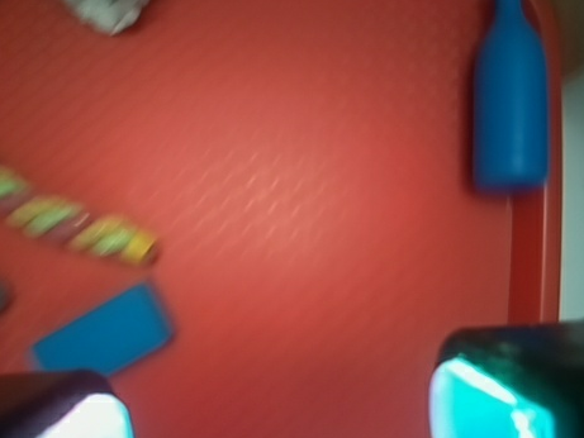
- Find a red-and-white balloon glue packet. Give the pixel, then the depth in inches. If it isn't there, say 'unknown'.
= unknown
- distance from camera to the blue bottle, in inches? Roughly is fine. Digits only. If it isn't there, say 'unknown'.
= 8
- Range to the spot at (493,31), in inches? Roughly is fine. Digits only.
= 9
